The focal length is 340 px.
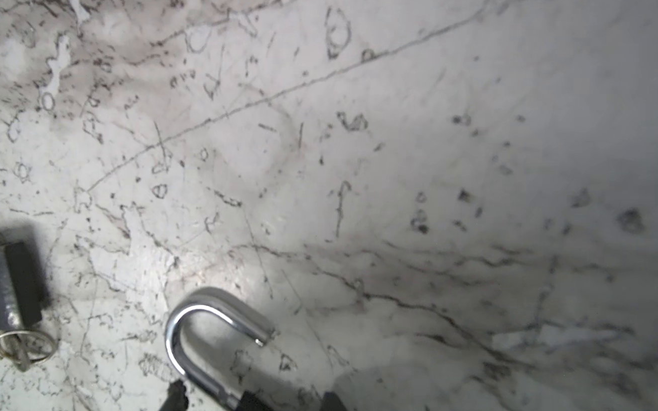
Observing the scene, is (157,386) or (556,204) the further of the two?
(157,386)

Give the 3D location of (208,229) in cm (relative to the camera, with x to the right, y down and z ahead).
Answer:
(-3.5, 0.6, 9.3)

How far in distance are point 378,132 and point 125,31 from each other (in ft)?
0.24

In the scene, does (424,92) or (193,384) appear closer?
(424,92)

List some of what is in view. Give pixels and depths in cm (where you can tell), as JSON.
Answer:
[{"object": "marble table", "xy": [465, 142], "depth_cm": 8.2}, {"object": "key ring", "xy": [23, 345]}]

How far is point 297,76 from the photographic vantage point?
0.274 feet

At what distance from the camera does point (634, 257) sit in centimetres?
8.1

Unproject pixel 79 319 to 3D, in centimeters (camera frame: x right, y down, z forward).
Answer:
(-9.0, 3.9, 10.4)

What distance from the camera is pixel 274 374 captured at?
0.10 m

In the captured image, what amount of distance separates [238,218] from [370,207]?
0.04m

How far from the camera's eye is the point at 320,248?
3.52 inches

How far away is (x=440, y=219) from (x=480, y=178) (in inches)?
0.45

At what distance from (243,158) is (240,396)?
0.228 ft

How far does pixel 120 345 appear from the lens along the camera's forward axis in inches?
4.07

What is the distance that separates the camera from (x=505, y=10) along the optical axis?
3.05 inches

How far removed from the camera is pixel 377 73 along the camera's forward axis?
0.268 feet

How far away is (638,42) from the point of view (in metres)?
0.08
